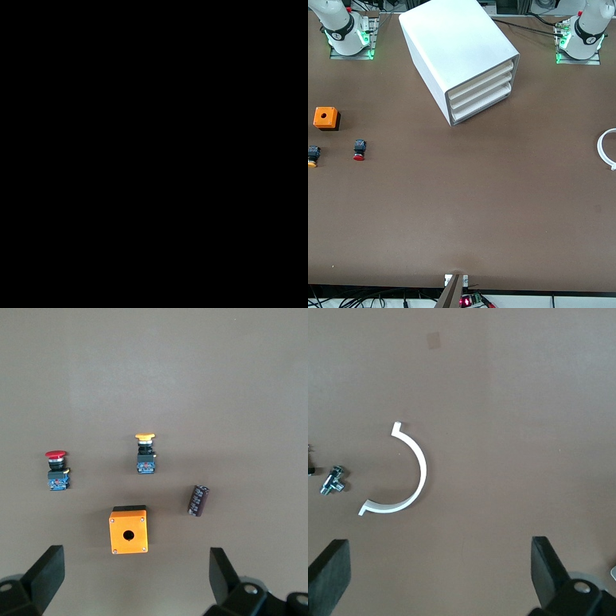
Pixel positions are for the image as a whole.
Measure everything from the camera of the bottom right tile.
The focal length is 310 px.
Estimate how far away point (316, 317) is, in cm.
57.8
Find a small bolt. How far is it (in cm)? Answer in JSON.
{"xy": [333, 482], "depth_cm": 59.7}
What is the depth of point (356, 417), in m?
0.596
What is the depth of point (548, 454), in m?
0.592
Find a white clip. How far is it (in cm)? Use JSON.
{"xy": [422, 467], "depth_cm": 59.3}
